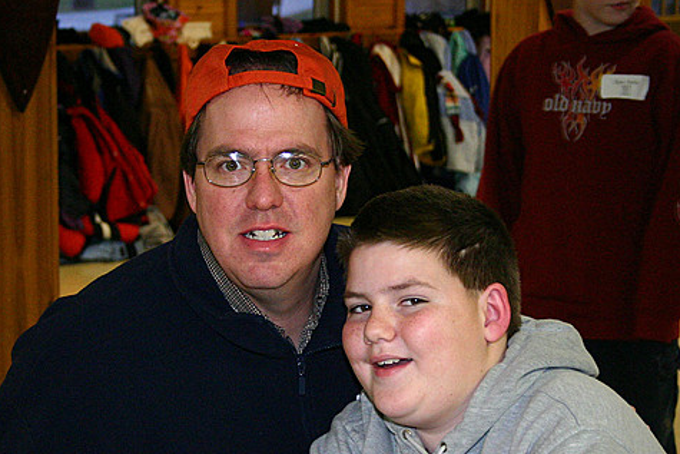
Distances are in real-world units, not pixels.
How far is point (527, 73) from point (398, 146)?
18.4 feet

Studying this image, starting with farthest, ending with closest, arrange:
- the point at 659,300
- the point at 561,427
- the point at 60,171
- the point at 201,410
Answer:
the point at 60,171
the point at 659,300
the point at 201,410
the point at 561,427

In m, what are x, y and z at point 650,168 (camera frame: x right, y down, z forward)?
(0.75, -0.14, 3.34)

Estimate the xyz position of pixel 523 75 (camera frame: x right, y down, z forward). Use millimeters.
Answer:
(474, -392, 3587)

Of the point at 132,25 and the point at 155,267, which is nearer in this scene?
the point at 155,267

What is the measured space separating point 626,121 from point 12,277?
6.19 ft

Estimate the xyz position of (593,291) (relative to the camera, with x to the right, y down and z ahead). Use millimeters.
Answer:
(616, 156, 3350)

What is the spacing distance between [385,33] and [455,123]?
0.88 meters

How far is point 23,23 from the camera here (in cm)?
402

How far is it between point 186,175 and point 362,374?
1.64 ft

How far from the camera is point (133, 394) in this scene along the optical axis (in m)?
1.92

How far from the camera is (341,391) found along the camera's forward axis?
2044 millimetres

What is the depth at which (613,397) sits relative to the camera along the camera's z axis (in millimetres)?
1688

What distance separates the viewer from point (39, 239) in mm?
4163

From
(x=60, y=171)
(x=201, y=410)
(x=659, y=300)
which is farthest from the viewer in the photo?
(x=60, y=171)

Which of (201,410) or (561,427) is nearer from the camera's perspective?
(561,427)

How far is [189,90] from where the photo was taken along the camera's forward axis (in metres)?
2.02

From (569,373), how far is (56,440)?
2.35ft

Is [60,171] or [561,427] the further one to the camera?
[60,171]

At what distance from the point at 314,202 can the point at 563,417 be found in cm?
55

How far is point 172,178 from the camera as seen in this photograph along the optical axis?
8.17 meters

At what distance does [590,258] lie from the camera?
3.35 meters

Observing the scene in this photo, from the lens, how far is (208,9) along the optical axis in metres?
9.29
